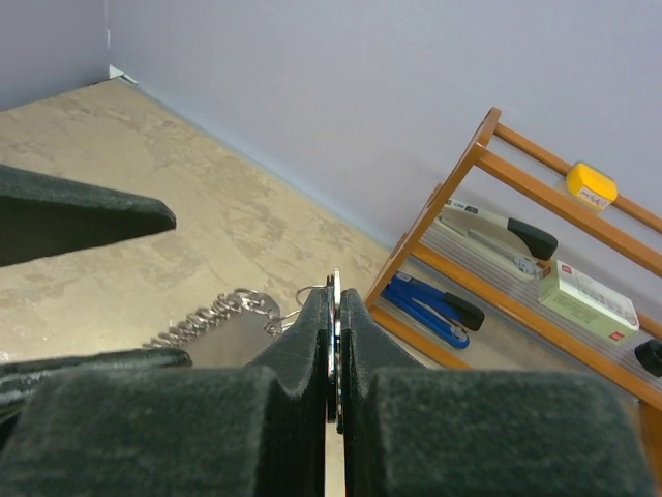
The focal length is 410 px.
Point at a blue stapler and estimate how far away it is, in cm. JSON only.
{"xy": [451, 315], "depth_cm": 58.2}
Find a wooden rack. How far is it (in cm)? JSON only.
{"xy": [477, 155], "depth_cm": 37.9}
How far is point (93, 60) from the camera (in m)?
0.74
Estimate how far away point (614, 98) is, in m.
0.48
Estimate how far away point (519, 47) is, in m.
0.49
